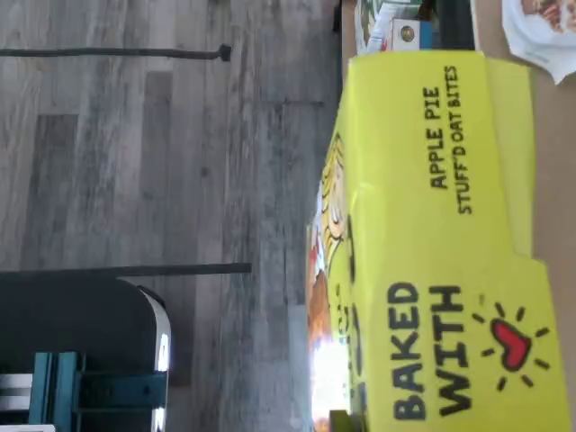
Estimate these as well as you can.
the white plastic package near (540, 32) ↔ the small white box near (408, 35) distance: 57.7 cm
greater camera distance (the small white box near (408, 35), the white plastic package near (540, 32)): The small white box
